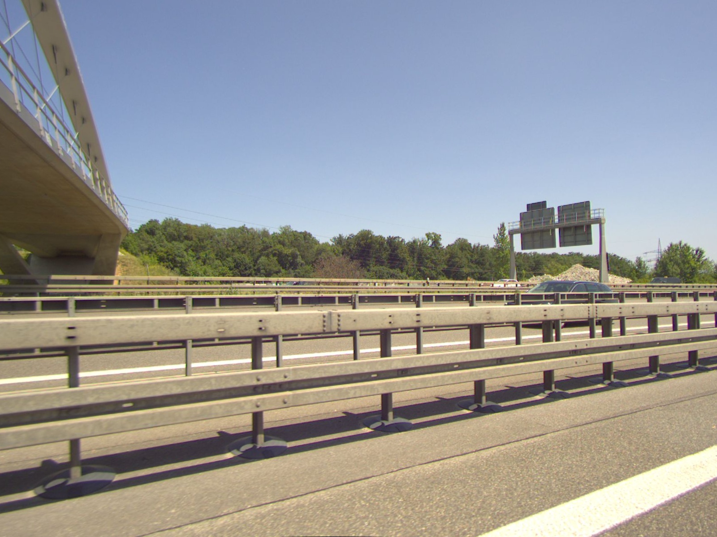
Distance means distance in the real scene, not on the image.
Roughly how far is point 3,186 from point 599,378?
25.9 metres

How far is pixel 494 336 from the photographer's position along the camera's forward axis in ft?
37.0

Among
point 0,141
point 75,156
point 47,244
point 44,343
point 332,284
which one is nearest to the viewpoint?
point 44,343

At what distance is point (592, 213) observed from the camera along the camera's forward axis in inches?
1956

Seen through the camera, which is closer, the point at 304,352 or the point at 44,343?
the point at 44,343

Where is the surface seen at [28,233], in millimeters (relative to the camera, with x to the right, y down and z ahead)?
(-31100, -3119, 40060)

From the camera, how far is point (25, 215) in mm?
30169

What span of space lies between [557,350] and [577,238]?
5251 cm

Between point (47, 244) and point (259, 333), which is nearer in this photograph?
point (259, 333)

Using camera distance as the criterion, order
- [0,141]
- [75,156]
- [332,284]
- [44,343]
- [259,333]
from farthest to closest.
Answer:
1. [332,284]
2. [75,156]
3. [0,141]
4. [259,333]
5. [44,343]

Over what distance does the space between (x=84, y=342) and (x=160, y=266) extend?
58763 millimetres

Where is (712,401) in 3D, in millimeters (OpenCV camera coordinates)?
(4265, 1547, 5548)

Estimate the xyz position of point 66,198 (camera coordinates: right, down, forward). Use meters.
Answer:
(-16.07, -3.74, 23.56)

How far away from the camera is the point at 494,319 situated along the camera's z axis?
16.7 feet

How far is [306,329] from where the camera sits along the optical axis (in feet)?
12.4

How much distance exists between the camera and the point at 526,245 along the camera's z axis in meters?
58.8

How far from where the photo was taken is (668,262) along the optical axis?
7863 centimetres

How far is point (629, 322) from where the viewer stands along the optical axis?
1508 cm

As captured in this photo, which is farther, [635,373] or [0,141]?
[0,141]

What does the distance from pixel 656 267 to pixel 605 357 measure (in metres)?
87.6

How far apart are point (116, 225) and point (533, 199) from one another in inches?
1889

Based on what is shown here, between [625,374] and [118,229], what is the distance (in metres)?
39.7

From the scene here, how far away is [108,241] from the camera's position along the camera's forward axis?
3875 cm
